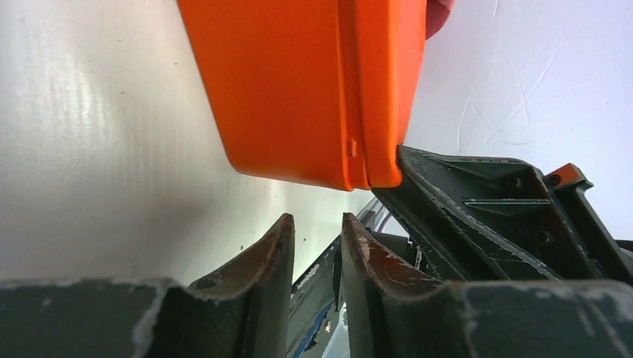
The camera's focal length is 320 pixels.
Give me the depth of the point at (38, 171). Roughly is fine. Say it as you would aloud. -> Seven centimetres
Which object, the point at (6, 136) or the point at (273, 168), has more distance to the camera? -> The point at (273, 168)
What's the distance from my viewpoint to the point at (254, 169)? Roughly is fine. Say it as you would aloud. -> Fourteen centimetres
